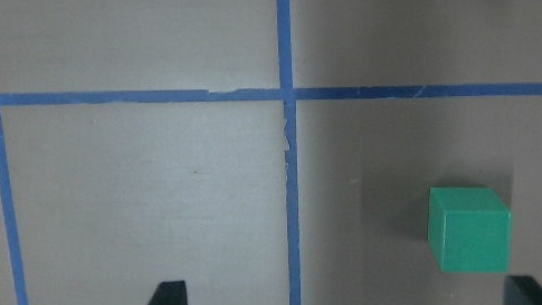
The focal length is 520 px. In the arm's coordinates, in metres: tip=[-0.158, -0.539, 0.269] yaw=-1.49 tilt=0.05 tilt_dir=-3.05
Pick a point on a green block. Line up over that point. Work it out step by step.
Green block: at (471, 221)
Spot straight below the gripper: (318, 122)
Error right in the image ≈ 0.109 m
Error up in the image ≈ -0.067 m
Image right, in the arm's axes = (cos(yaw), sin(yaw)) = (cos(-1.49), sin(-1.49)) = (0.081, -0.997)
Image up, in the arm's axes = (-sin(yaw), cos(yaw)) = (0.997, 0.081)
Move = error right · image right + error up · image up = 0.109 · (0.081, -0.997) + (-0.067) · (0.997, 0.081) = (-0.058, -0.114) m
New position = tip + move = (-0.158, -0.539) + (-0.058, -0.114) = (-0.216, -0.653) m
Distance to move = √((-0.058)² + (-0.114)²) = 0.128 m
Lined up to begin with (within 0.02 m)? 0.128 ≥ 0.02, so no
